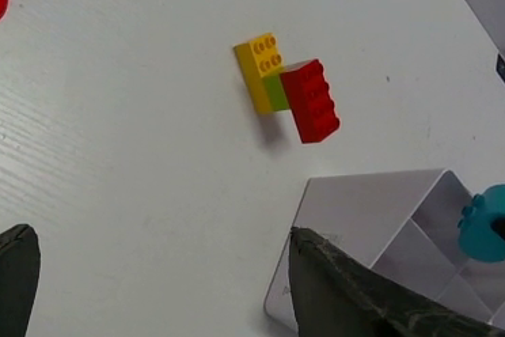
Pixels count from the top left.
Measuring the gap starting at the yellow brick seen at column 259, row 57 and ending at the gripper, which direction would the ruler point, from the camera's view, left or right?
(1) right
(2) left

2

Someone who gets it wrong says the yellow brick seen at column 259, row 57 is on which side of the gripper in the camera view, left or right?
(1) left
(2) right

1

